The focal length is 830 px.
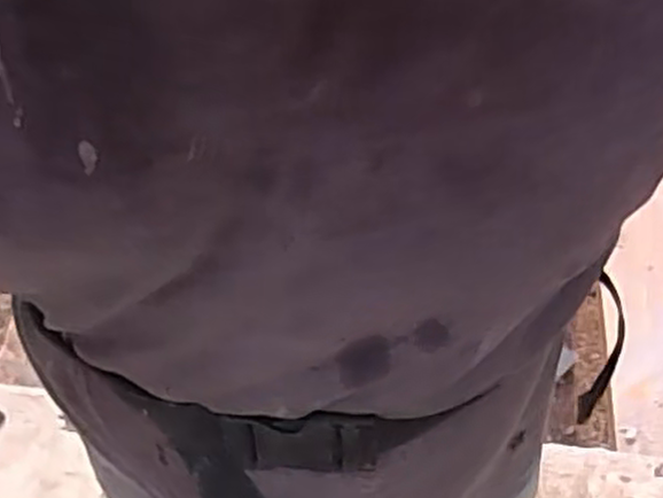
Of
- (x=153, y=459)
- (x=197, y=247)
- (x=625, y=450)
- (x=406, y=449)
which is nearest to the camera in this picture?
(x=197, y=247)

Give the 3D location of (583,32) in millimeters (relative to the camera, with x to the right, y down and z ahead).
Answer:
(61, -53, 200)

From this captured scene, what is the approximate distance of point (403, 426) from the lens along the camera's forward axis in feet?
1.137

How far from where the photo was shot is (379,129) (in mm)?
221

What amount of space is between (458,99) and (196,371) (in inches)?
6.59

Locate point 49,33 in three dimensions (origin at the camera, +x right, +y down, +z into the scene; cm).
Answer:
(-6.0, -4.7, 19.6)

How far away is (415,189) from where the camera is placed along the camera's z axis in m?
0.237

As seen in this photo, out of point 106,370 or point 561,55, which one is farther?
point 106,370

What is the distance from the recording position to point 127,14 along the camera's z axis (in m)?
0.192

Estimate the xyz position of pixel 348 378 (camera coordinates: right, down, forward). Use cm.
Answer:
(0.7, 4.9, 31.7)

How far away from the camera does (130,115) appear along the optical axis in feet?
0.710

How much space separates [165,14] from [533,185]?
11.0 centimetres

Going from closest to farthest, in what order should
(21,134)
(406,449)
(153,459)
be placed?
1. (21,134)
2. (406,449)
3. (153,459)

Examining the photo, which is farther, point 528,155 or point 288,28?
point 528,155

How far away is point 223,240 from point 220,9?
86mm

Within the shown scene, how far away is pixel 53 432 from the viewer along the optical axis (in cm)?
148.4

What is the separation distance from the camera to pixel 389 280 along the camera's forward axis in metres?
0.274

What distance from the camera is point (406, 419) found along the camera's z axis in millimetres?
344

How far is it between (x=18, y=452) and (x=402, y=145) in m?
1.411

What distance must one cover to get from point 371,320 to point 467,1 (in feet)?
0.434

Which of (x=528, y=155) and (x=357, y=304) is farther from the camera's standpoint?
(x=357, y=304)

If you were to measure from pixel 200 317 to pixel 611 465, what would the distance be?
126.2cm

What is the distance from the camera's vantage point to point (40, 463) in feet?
4.803
